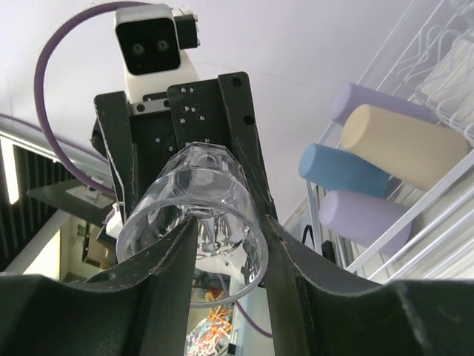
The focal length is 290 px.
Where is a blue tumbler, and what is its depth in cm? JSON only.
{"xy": [335, 170], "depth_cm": 45.8}
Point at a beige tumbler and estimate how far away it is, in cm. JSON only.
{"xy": [415, 150], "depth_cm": 34.4}
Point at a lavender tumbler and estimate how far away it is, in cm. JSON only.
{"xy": [358, 216], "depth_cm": 38.8}
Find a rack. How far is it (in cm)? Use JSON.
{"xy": [432, 74], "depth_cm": 46.5}
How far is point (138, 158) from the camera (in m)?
0.189
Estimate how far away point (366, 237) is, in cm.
39.7
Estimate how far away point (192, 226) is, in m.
0.125
